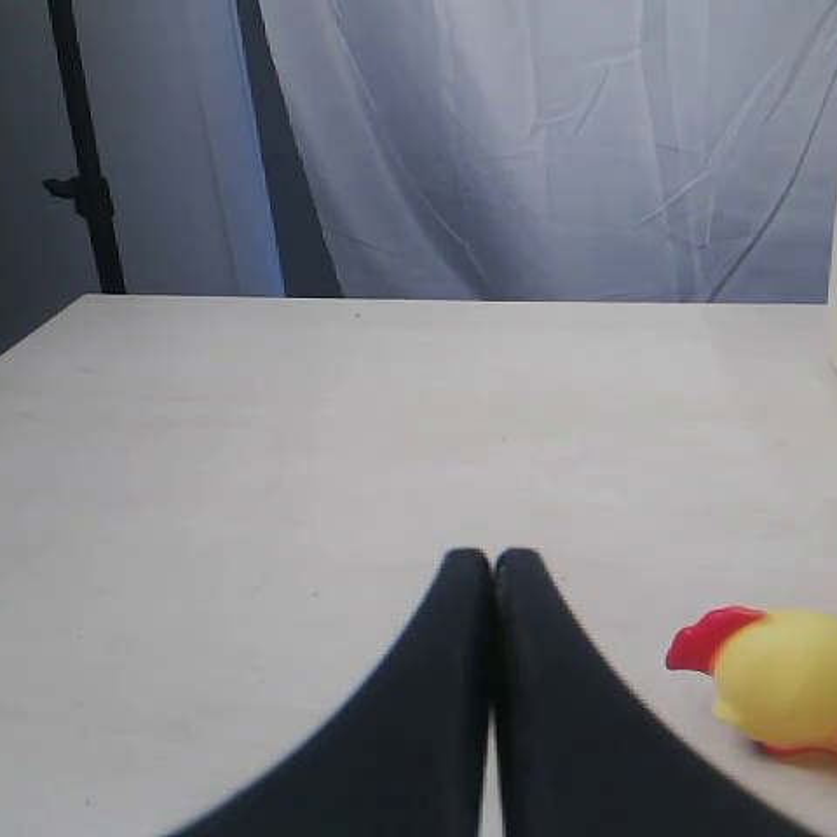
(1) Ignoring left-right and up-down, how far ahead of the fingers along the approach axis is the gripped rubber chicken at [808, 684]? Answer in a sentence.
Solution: Along the tool axis, the gripped rubber chicken at [808, 684] sits beyond the tool tip by 0.138 m.
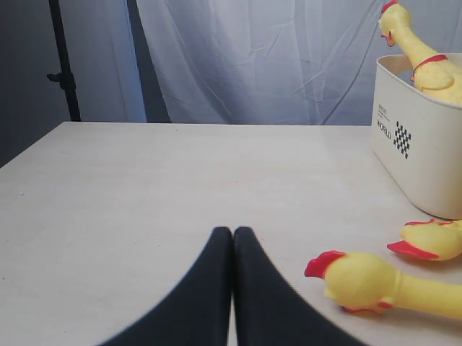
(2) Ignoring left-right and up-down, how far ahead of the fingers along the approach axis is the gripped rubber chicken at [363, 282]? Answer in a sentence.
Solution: Along the tool axis, the gripped rubber chicken at [363, 282] sits beyond the tool tip by 0.138 m.
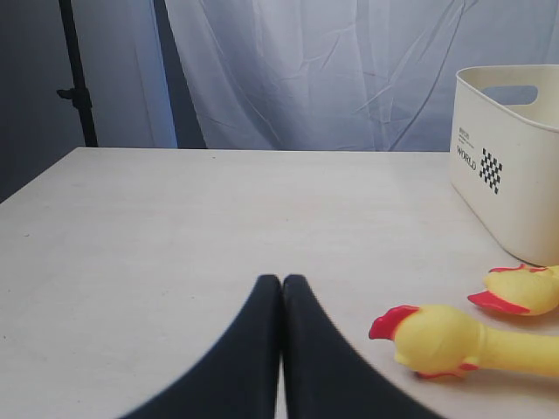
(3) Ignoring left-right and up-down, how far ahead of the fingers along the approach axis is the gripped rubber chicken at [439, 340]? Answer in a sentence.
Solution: Along the tool axis, the gripped rubber chicken at [439, 340] sits beyond the tool tip by 0.139 m.
